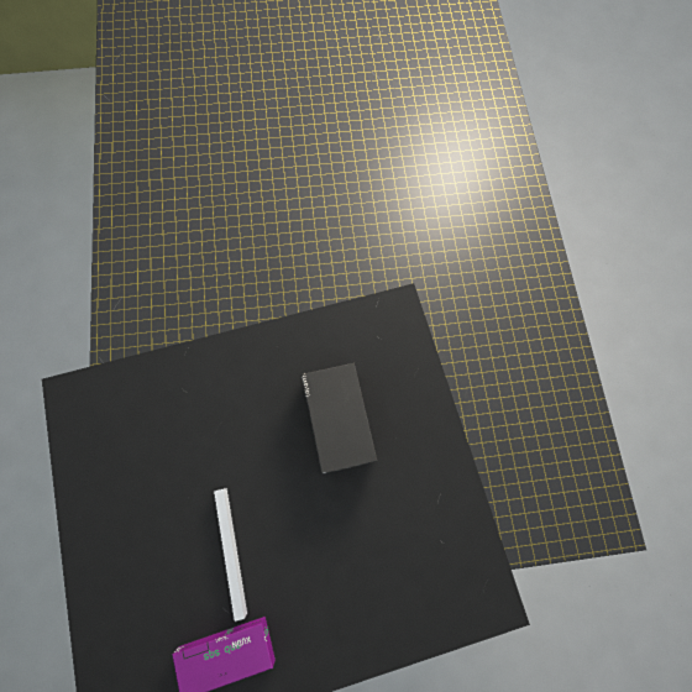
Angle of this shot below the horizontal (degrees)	76°
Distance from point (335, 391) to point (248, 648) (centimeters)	23 centimetres
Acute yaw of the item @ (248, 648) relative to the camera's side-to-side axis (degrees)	17°
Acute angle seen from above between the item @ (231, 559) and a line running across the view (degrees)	77°
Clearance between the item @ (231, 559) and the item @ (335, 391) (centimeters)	10 centimetres
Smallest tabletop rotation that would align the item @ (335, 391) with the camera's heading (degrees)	18°
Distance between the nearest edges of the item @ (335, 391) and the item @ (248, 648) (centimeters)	14 centimetres
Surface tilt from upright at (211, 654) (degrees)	90°
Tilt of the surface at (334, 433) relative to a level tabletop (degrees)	0°
